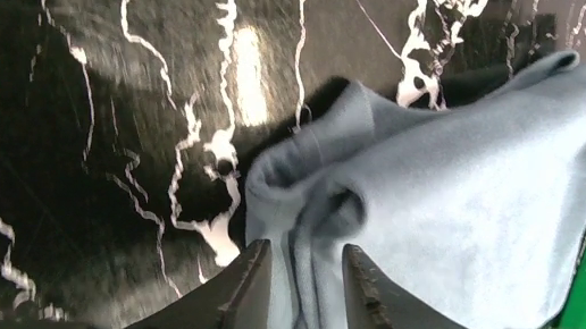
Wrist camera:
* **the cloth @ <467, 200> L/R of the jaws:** right
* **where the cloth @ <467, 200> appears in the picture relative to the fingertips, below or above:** above
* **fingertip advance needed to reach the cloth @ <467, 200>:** 1.6 in
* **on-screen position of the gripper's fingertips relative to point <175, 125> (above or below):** below
